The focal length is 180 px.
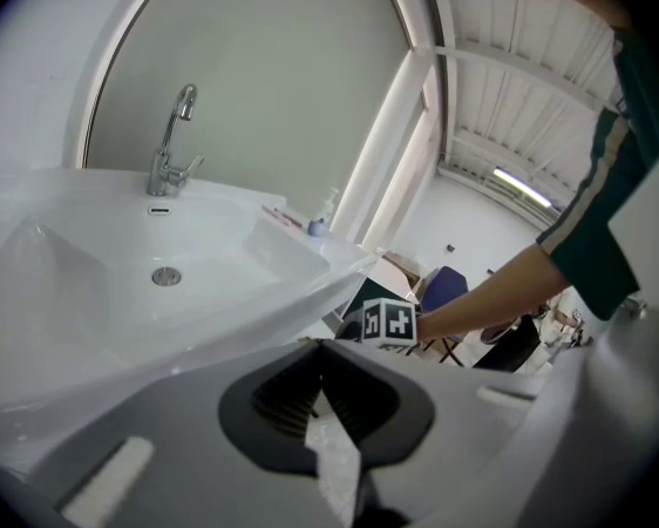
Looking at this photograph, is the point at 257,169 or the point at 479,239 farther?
the point at 479,239

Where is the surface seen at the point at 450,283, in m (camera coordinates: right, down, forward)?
(1.097, 0.181, 1.445)

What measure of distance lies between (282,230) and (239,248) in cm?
15.2

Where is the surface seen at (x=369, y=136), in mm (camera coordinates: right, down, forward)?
(355, -1058, 1266)

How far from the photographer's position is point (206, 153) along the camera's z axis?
487 millimetres

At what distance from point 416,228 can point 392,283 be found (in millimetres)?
3296

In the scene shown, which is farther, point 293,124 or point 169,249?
point 293,124

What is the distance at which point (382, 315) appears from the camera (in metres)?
0.25

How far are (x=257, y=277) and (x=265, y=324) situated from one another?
0.31 m

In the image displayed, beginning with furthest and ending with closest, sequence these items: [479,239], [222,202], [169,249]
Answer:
[479,239] > [222,202] > [169,249]

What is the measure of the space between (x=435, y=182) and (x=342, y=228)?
11.814ft

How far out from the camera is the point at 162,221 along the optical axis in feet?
0.99

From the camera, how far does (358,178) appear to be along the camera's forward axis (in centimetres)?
139.5

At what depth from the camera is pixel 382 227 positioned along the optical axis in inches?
95.21

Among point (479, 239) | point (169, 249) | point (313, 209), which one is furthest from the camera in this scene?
point (479, 239)

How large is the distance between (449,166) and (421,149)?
227.9 centimetres

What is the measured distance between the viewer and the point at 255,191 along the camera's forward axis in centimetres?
62.0

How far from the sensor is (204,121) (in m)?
0.41

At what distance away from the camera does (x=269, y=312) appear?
0.17 meters

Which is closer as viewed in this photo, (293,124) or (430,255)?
(293,124)

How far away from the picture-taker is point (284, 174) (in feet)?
2.76

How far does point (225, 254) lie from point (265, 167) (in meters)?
0.50

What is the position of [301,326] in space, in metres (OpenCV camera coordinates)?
(-0.053, 0.123, 0.333)
